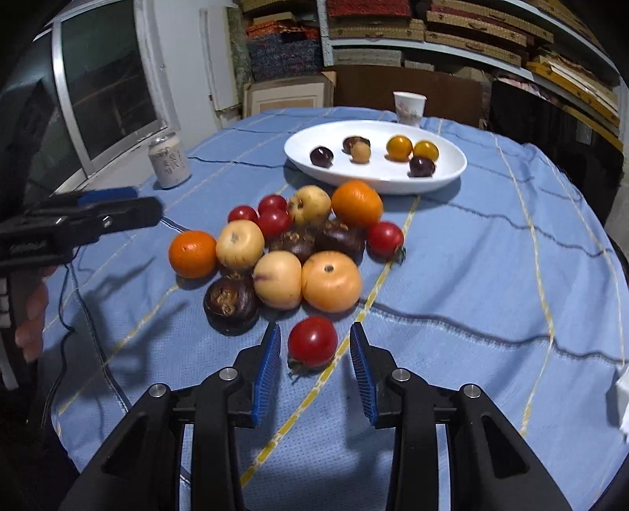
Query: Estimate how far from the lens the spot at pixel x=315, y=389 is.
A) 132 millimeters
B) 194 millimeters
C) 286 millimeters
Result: A) 132 millimeters
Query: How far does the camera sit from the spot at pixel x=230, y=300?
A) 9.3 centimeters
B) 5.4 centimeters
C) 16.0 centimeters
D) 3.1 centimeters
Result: C) 16.0 centimeters
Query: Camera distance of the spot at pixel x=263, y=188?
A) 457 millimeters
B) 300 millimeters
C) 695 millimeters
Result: B) 300 millimeters
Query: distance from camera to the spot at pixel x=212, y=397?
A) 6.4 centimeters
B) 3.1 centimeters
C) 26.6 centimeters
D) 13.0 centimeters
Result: A) 6.4 centimeters
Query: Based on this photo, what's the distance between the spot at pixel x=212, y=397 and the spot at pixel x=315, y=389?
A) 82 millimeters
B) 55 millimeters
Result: A) 82 millimeters
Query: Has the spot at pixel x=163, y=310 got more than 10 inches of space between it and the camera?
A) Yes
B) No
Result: B) No
